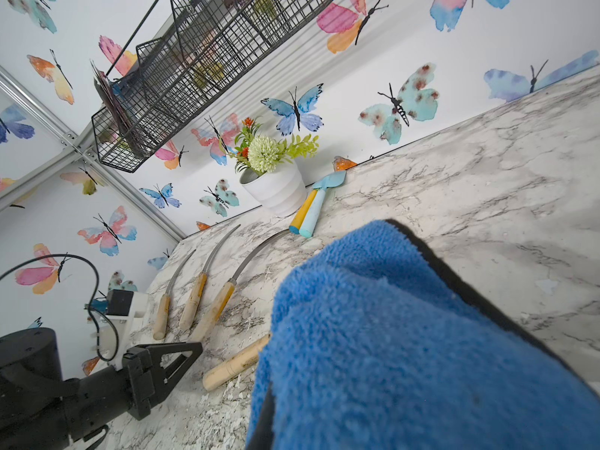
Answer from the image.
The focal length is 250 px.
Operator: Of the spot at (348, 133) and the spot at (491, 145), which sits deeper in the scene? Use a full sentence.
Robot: Between the spot at (348, 133) and the spot at (491, 145), the object deeper in the scene is the spot at (348, 133).
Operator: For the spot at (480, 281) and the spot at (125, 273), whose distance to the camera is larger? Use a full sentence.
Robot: Of the two, the spot at (480, 281) and the spot at (125, 273), the farther is the spot at (125, 273).
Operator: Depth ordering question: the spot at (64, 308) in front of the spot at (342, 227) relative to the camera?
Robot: no
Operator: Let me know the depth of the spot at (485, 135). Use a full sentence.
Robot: The scene depth at the spot at (485, 135) is 39.2 centimeters.
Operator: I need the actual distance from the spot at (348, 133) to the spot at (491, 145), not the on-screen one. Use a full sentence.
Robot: The real-world distance between the spot at (348, 133) and the spot at (491, 145) is approximately 25.8 centimeters.
